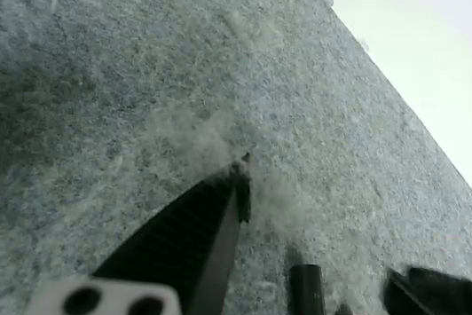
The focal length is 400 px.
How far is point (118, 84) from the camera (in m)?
0.209
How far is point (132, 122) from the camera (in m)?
0.205
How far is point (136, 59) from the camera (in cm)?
22.5
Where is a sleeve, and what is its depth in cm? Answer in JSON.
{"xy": [307, 295], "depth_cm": 22.3}
